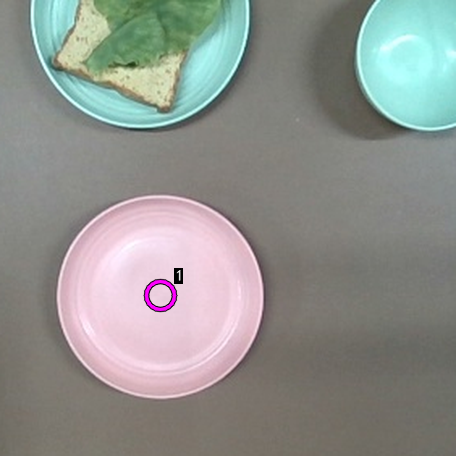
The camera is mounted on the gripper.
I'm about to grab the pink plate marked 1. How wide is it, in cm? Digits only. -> 20.3
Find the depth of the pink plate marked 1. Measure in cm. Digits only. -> 62.6
